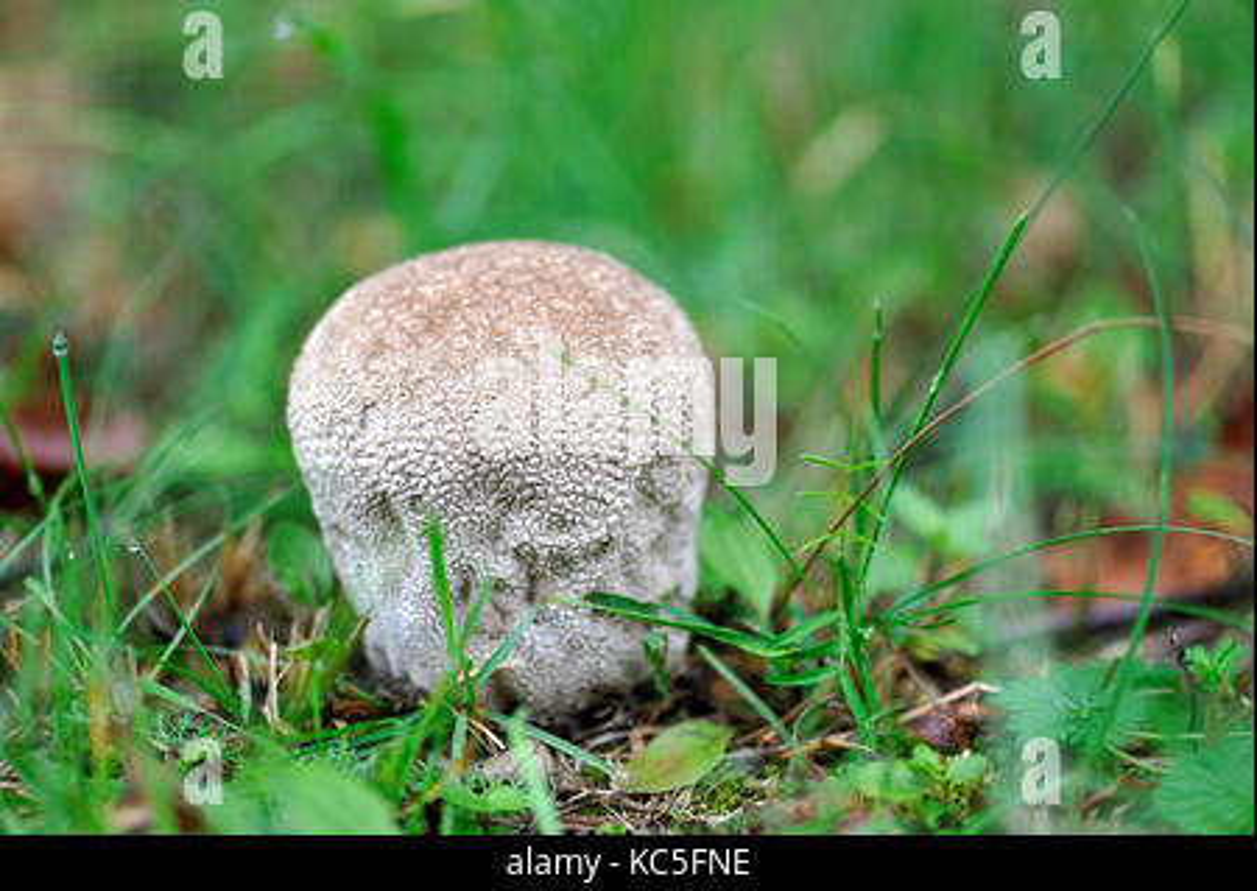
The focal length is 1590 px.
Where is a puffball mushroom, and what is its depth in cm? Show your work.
Location: (506, 459)
Edge pixels: (462, 247), (557, 710)
Apparent size = √((557 - 462)² + (710 - 247)²) = 473 px
Real size ≈ 7.2 cm
Depth = focal length · real size / apparent size = 1590 · 7.2 / 473 = 24.2 cm
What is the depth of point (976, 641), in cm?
27.2
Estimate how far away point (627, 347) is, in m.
0.24
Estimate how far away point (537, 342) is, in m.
0.24
